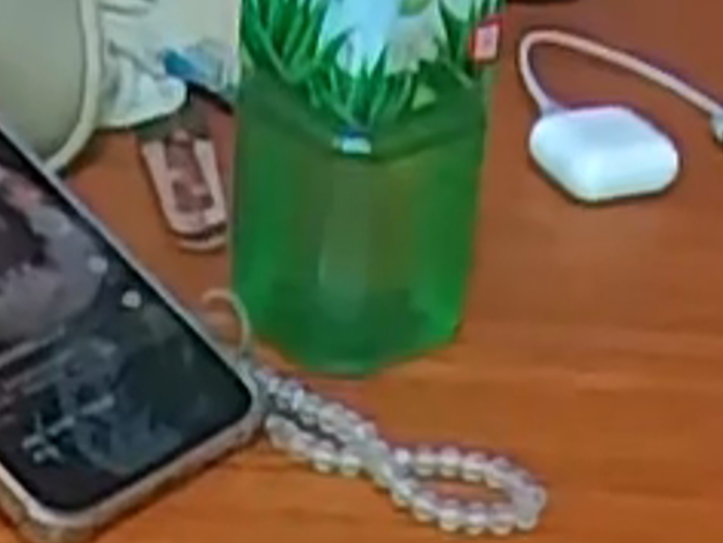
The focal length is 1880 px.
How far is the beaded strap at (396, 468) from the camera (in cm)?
50.6
